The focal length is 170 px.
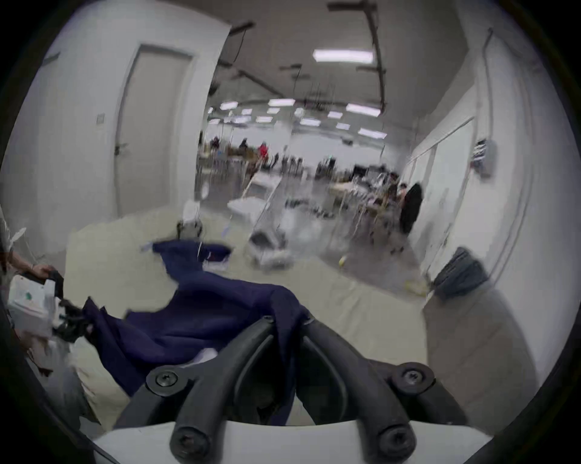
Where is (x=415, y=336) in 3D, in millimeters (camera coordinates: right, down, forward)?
(546, 457, 531)

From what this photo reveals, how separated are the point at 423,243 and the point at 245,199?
292.0cm

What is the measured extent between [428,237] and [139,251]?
3483 mm

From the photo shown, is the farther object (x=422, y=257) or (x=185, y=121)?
(x=422, y=257)

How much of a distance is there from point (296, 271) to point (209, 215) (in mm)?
838

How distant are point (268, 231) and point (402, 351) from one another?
0.871m

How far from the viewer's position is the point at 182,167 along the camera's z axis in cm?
202.0

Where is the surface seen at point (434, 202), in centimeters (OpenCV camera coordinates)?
(260.8, -54.2, 236.6)

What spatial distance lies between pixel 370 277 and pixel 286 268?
142.4 cm

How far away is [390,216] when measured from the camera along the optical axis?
2.600 m

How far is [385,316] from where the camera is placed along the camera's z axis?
2.122ft

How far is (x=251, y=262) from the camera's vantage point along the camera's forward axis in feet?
2.754

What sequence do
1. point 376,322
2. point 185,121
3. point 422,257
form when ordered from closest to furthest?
point 376,322
point 185,121
point 422,257

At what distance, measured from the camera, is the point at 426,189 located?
3.048m

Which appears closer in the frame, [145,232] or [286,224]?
[145,232]

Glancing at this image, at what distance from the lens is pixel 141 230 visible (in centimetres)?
82.2

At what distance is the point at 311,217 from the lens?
3.363 meters

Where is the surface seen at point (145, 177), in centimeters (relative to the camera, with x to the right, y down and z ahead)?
(-188.2, -71.6, 164.0)

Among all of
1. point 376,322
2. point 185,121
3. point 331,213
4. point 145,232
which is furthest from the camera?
point 331,213

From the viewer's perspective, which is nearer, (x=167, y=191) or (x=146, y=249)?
(x=146, y=249)

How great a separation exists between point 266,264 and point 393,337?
657 mm

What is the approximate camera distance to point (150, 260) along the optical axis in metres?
0.636

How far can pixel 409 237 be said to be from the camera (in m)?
3.382
